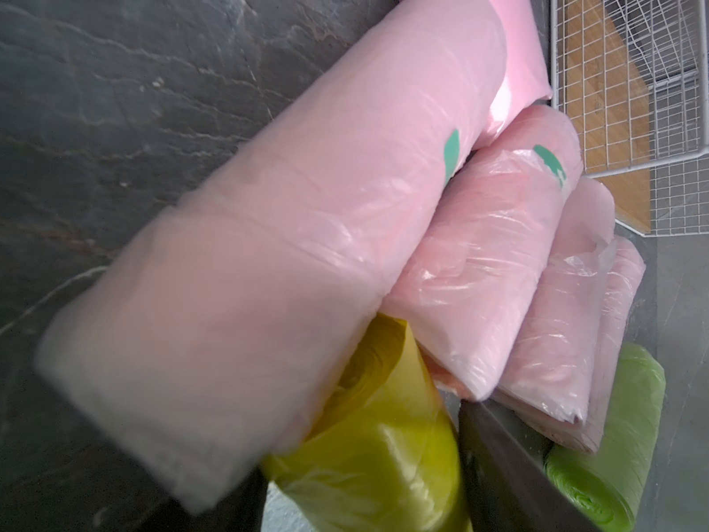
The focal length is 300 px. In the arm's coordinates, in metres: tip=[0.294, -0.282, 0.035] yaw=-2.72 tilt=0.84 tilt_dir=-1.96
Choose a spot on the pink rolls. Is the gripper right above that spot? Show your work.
Pink rolls: pixel (310, 221)
Spot straight below the gripper: (366, 423)
Error right in the picture ≈ -0.031 m
Error up in the picture ≈ 0.055 m
Picture right, in the arm's axes = (cos(yaw), sin(yaw)) = (cos(-2.72), sin(-2.72)) = (-0.912, -0.409)
Picture up, in the arm's axes = (-sin(yaw), cos(yaw)) = (0.409, -0.912)
Move = error right * picture right + error up * picture up = -0.031 * (-0.912, -0.409) + 0.055 * (0.409, -0.912) = (0.051, -0.037) m
Target = tip + move = (0.294, -0.282) + (0.051, -0.037) = (0.345, -0.319) m
Length of the move = sqrt(0.051^2 + (-0.037)^2) = 0.063 m
Lined up (within 0.02 m)? 0.063 >= 0.02, so no
